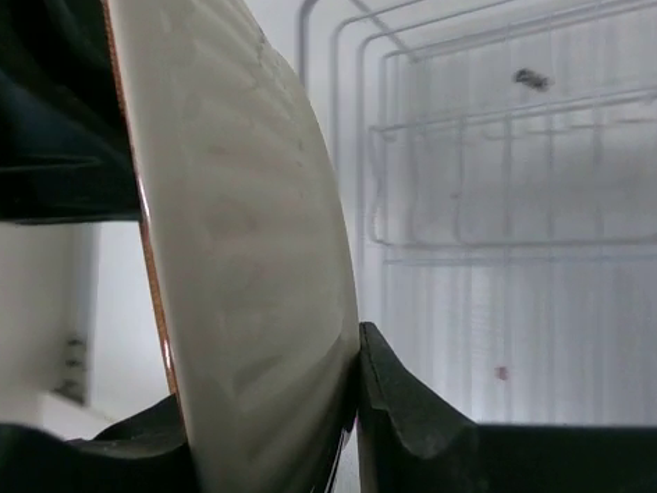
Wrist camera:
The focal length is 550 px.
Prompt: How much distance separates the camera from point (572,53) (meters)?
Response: 0.39m

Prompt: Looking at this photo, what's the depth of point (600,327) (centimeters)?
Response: 37cm

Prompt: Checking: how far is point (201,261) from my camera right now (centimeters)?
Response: 7cm

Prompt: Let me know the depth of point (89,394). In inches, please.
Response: 29in

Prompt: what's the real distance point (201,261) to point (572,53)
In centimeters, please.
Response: 40cm

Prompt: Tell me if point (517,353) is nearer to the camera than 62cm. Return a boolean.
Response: True

